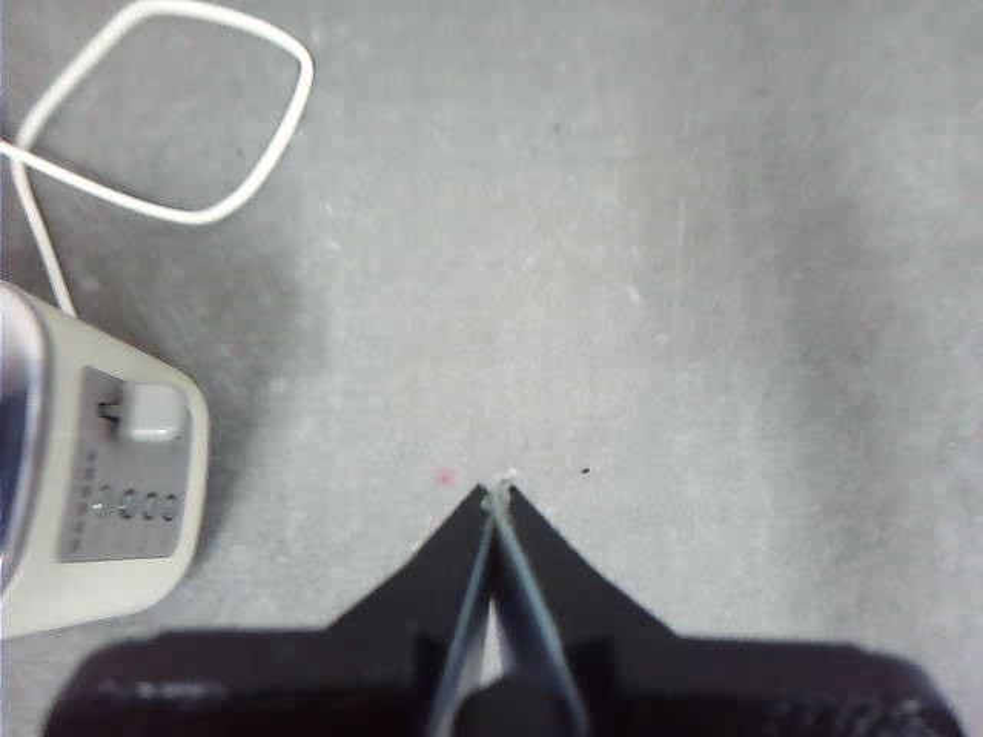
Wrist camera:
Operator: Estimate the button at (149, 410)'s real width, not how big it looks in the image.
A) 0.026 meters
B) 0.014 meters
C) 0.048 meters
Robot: A
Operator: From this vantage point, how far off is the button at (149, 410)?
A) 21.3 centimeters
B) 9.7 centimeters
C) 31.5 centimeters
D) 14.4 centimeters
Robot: C
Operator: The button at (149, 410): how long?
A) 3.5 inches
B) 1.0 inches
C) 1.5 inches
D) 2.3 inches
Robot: C
